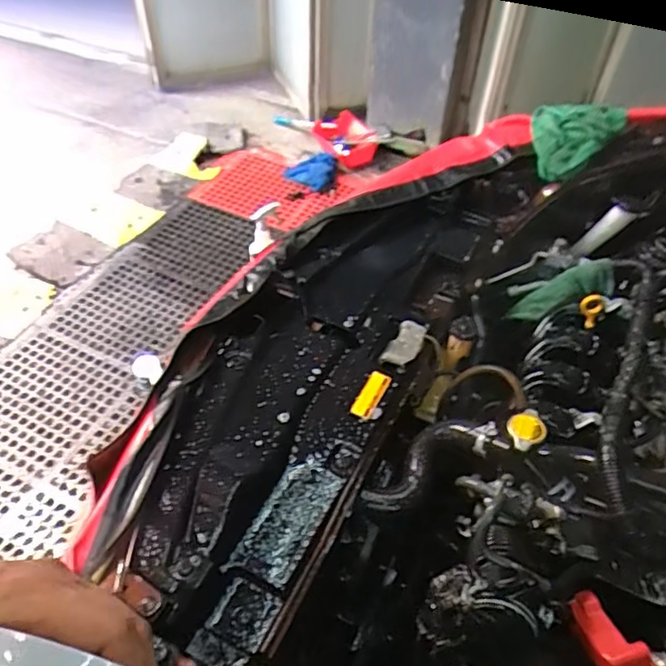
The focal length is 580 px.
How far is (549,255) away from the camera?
106.3 cm

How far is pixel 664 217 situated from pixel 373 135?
1.248m

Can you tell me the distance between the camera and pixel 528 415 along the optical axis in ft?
2.195

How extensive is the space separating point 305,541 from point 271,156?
6.152ft

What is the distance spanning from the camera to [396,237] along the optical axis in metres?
0.968

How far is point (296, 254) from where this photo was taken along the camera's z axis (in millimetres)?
875

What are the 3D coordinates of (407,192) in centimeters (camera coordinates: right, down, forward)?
(12.4, -23.3, 96.5)

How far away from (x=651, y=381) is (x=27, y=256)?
1.932m

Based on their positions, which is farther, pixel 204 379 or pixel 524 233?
pixel 524 233

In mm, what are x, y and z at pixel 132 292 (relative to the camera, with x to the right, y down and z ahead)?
(-653, -130, 1887)

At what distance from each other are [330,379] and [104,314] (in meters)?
1.271

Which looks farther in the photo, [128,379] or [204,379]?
[128,379]

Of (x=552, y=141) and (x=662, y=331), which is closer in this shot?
(x=662, y=331)

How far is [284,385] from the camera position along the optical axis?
29.65 inches

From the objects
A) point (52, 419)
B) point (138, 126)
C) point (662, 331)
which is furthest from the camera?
point (138, 126)

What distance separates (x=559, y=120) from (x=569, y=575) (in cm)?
76.5

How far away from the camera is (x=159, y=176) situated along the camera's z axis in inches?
90.56

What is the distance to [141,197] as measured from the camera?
2359mm

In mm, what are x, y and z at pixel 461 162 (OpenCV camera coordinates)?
(224, -299, 1016)

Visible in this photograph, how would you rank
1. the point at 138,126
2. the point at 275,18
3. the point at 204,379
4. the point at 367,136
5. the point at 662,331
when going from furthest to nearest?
the point at 138,126 > the point at 367,136 > the point at 275,18 > the point at 662,331 > the point at 204,379

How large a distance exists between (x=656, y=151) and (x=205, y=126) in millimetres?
1995

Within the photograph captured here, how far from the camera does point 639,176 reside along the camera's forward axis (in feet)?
3.343

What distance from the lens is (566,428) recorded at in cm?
75.4
